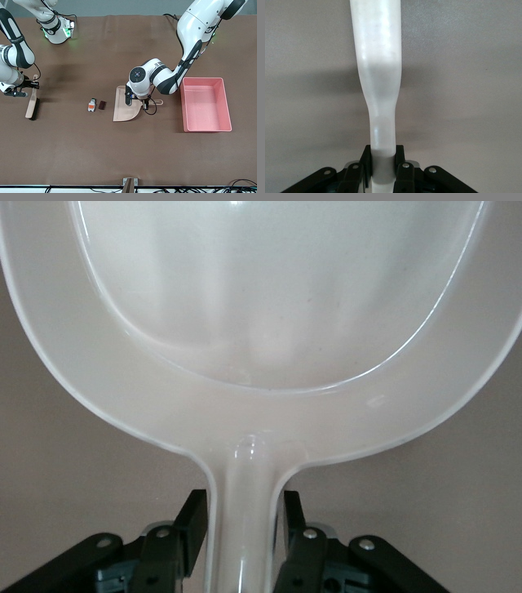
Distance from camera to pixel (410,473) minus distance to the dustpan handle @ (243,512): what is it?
6.1 cm
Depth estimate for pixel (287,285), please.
16.5 cm
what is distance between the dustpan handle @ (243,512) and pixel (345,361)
9.6 cm
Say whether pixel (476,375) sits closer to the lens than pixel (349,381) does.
yes
